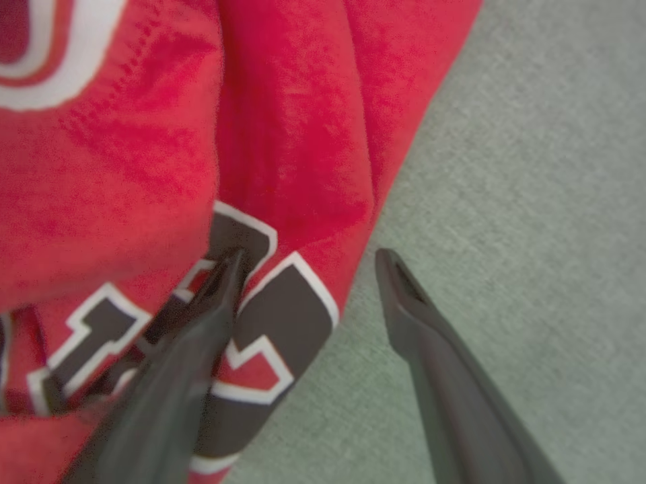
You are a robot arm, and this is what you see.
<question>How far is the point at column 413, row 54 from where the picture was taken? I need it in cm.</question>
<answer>10.0</answer>
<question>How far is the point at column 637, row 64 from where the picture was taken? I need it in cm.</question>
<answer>12.9</answer>
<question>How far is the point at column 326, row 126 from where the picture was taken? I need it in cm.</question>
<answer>8.9</answer>
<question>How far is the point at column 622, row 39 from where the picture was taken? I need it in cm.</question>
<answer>12.7</answer>
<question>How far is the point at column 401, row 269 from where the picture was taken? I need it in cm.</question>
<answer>9.5</answer>
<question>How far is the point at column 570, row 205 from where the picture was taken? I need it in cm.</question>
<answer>12.3</answer>
